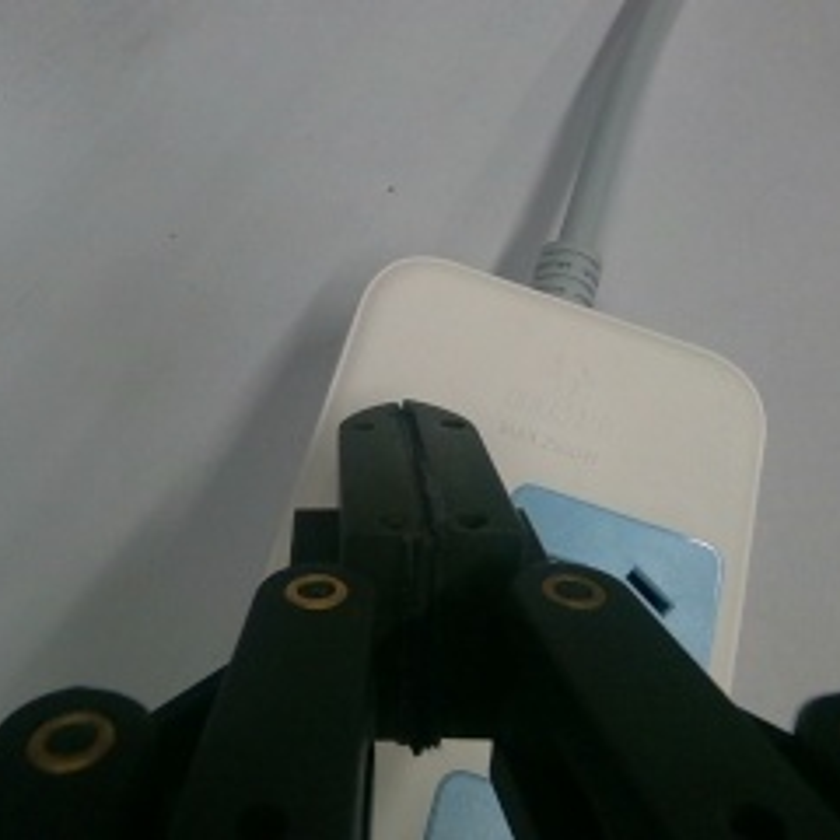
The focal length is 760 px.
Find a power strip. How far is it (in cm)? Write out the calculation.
Position in the image: (617, 418)
Opposite edges: (342, 369), (751, 533)
Span in pixels = √((751 - 342)² + (533 - 369)²) = 441 px
Actual span ≈ 6.9 cm
Distance from the camera = focal length × actual span / span in pixels = 760 × 6.9 / 441 = 11.9 cm
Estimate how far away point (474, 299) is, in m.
0.126
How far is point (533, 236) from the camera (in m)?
0.164
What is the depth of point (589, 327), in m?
0.127
